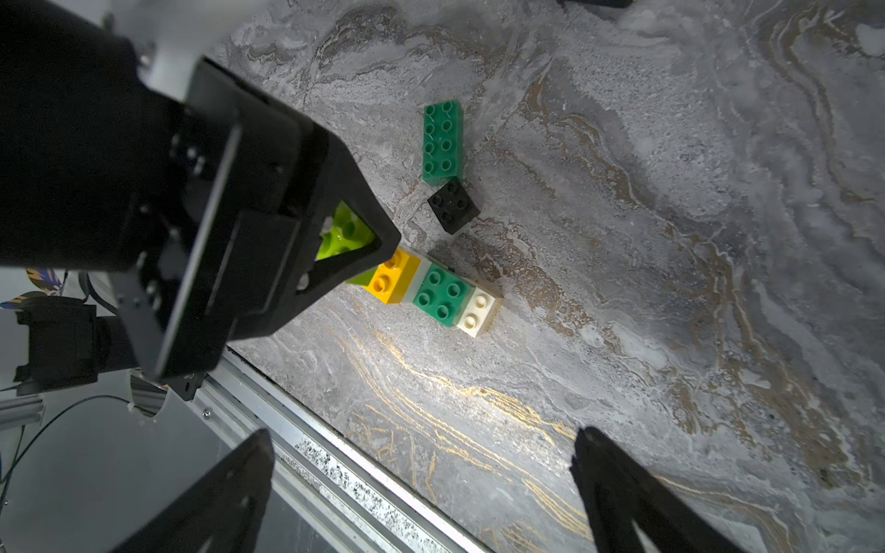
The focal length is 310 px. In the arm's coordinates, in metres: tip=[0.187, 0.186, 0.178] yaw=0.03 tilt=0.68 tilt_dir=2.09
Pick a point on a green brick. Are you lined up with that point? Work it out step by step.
Green brick: pixel (444, 116)
Spot straight below the gripper: (505, 363)
Error right in the image ≈ -0.046 m
Error up in the image ≈ 0.199 m
Image right, in the arm's axes = (cos(yaw), sin(yaw)) = (cos(0.03), sin(0.03)) = (1.000, 0.030)
Image up, in the arm's axes = (-sin(yaw), cos(yaw)) = (-0.030, 1.000)
Move = error right × image right + error up × image up = -0.046 × (1.000, 0.030) + 0.199 × (-0.030, 1.000) = (-0.052, 0.198) m
Goal = tip + move = (0.187, 0.186) + (-0.052, 0.198) = (0.135, 0.384) m
Length of the move = √((-0.052)² + 0.198²) = 0.205 m
Lined up (within 0.02 m)? 0.205 ≥ 0.02, so no
